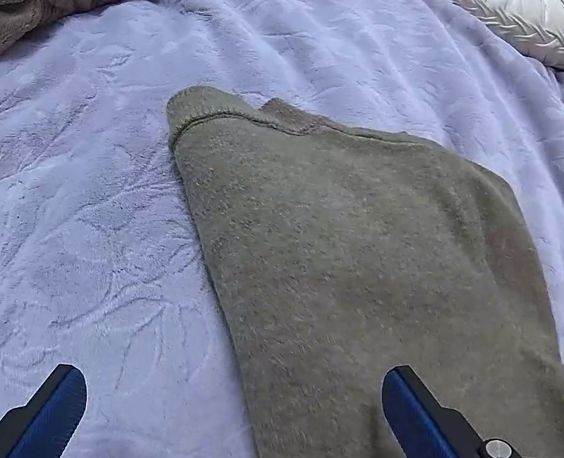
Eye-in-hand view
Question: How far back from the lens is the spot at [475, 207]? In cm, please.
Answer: 21.7 cm

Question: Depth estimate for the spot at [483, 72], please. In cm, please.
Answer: 41.1 cm

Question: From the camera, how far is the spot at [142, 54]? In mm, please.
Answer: 256 mm

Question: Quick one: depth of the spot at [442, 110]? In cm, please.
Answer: 32.9 cm

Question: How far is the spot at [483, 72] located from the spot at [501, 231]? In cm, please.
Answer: 30.1 cm

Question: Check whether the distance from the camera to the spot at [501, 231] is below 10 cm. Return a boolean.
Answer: false

